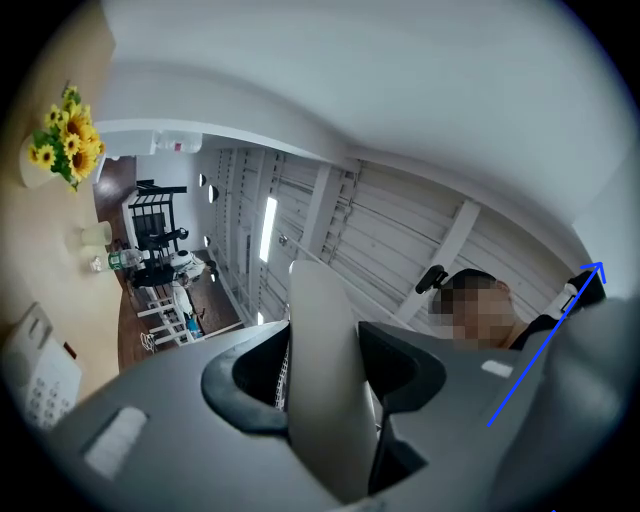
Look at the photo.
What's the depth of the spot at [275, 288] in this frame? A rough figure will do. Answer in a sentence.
The depth is 3.9 metres.
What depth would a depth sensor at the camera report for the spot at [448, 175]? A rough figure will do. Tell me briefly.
Depth: 1.0 metres.
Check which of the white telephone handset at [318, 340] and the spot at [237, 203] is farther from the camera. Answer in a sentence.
The spot at [237, 203] lies farther out.
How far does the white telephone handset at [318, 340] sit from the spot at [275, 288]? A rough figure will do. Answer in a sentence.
They're about 4.2 metres apart.
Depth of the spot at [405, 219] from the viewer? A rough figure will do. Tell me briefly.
About 1.6 metres from the camera.
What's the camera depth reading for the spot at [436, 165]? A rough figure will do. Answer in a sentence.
The depth is 1.0 metres.
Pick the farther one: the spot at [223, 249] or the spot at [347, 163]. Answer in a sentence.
The spot at [223, 249] is further away.
